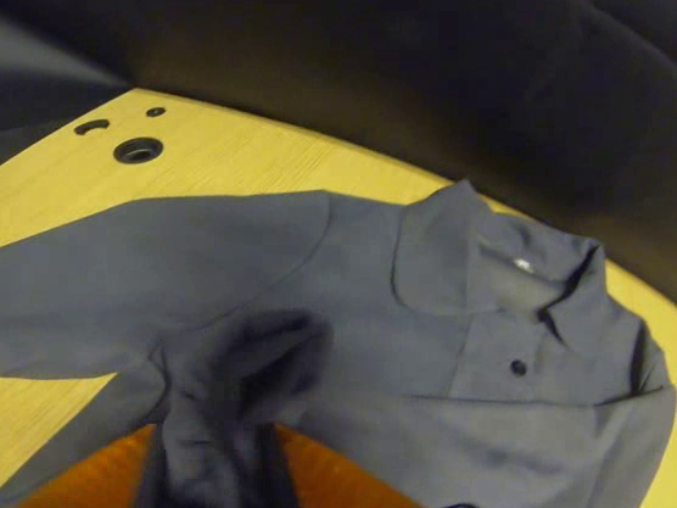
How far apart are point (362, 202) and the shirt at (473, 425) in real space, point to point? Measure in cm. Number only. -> 20.5
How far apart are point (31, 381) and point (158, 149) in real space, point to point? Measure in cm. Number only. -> 27.4
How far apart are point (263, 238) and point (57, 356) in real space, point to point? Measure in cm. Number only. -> 16.9
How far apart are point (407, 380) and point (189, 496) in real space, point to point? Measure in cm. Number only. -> 14.3
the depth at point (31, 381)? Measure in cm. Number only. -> 16.9
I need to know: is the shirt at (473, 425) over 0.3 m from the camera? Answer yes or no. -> No
